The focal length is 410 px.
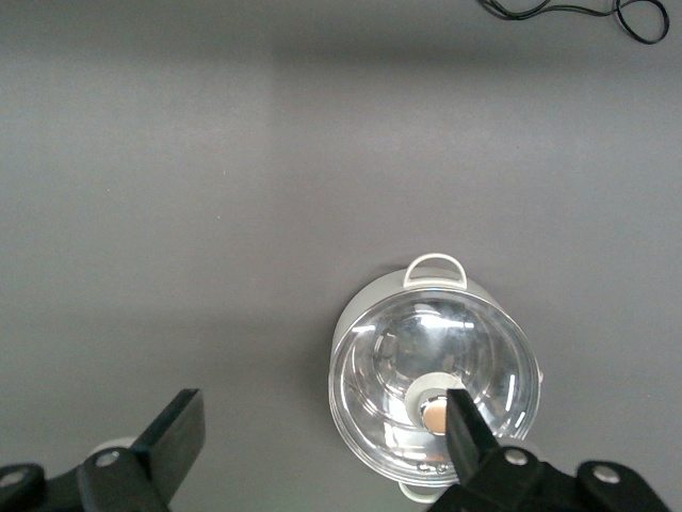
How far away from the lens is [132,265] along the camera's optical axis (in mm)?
597

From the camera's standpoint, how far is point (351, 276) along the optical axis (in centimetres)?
58.7

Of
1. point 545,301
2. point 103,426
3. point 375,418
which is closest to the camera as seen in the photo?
point 375,418

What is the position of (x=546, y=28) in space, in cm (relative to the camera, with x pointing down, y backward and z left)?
(-30.0, -53.4, -26.4)

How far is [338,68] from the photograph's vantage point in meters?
0.550

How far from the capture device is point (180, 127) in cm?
56.8

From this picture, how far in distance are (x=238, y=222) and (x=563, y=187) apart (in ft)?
1.482

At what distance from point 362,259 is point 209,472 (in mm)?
410

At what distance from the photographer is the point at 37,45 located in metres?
0.561

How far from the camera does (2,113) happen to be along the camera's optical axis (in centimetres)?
57.5

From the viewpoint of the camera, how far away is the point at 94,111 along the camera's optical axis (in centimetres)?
57.0

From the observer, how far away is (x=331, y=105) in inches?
21.91

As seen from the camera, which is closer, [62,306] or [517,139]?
[517,139]

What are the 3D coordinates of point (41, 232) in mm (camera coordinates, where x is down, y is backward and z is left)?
(-37, -596, 442)

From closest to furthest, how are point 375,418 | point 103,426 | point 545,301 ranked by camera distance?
point 375,418 < point 545,301 < point 103,426

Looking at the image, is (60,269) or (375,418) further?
(60,269)

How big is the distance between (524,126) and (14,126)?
709mm

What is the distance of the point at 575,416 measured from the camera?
1.977 feet

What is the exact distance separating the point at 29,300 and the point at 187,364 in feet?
0.834

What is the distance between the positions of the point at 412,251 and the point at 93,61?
0.513 m

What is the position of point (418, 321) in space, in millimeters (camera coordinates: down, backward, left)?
(86, -556, -100)

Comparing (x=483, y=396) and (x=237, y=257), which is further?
(x=237, y=257)

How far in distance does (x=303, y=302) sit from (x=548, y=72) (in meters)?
0.455
